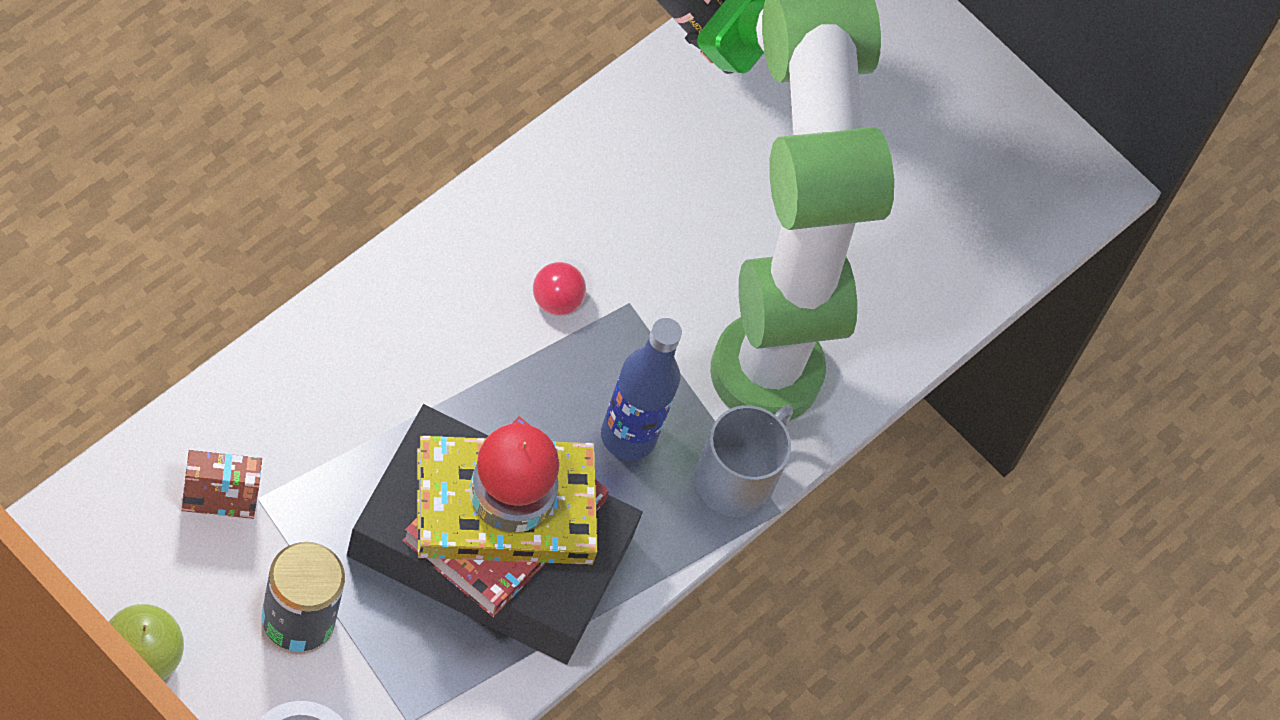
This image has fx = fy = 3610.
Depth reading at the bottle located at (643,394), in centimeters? The camera is 363 cm from the bottle located at (643,394).
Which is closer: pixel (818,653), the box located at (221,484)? The box located at (221,484) is the nearer one.
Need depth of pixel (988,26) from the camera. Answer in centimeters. Looks like 408 cm.
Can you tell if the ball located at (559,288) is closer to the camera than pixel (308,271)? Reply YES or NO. YES.
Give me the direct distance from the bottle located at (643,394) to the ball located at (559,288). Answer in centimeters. Roughly 20 cm.
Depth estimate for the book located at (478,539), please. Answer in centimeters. Around 354 cm.
